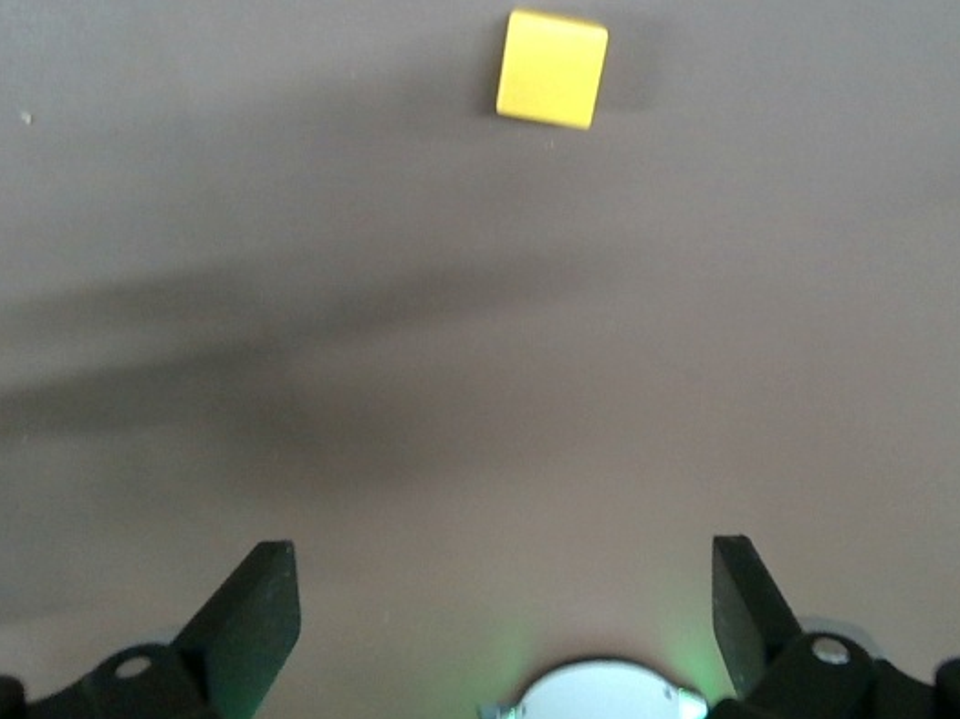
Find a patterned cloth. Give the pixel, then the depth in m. not found
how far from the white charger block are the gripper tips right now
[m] white charger block not visible
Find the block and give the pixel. (x=552, y=68)
